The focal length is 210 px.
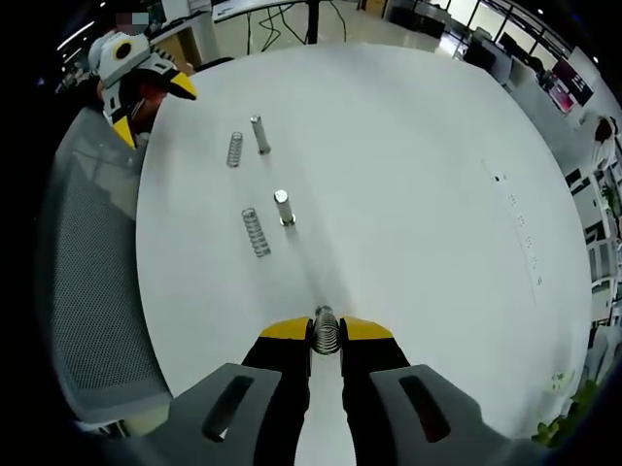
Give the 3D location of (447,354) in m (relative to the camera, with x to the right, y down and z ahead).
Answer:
(0.152, 0.147, 0.175)

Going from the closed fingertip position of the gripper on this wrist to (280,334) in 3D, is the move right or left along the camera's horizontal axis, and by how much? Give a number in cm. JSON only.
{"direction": "left", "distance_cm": 2.2}

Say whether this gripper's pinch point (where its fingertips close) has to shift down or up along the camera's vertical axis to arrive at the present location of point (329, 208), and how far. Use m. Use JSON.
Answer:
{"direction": "up", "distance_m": 0.086}

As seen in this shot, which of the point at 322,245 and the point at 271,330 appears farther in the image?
the point at 322,245

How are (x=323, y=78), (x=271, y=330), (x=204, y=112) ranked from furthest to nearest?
(x=323, y=78) → (x=204, y=112) → (x=271, y=330)

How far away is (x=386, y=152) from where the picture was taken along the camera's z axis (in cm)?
25.7

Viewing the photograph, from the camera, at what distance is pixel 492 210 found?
0.24 m

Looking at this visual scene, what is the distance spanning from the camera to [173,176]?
0.786ft

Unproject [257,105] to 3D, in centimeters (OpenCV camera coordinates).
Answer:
(-10.1, -20.6, 28.4)

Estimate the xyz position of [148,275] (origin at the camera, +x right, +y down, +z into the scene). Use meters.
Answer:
(-0.221, 0.058, 0.195)

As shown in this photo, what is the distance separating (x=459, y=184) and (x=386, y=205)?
0.14 m

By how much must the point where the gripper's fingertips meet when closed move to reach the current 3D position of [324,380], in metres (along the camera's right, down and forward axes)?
(0.001, 0.090, 0.043)

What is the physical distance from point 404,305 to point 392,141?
0.22m

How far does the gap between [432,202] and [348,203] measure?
114mm

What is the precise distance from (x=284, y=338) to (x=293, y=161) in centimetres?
21.3

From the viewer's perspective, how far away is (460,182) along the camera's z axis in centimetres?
25.0

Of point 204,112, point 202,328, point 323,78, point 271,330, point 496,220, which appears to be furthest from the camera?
point 323,78

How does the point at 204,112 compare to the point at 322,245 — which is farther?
the point at 204,112

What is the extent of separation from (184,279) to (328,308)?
166 mm

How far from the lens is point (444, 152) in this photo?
0.875 feet

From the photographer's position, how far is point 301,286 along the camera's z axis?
0.655ft

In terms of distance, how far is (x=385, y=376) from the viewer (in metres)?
0.05

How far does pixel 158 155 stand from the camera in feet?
0.83

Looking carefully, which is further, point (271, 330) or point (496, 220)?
point (496, 220)

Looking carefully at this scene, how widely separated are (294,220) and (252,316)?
0.362ft

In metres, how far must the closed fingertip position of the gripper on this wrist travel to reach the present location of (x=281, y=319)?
0.08

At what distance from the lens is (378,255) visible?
21.2 centimetres
